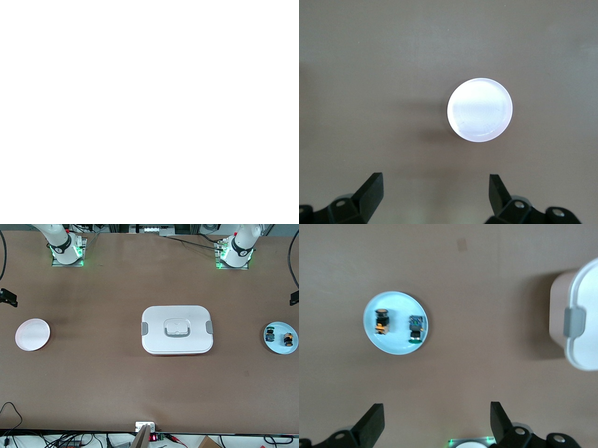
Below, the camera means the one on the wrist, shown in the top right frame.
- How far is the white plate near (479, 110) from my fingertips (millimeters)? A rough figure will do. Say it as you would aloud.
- Three hundred seventy-five millimetres
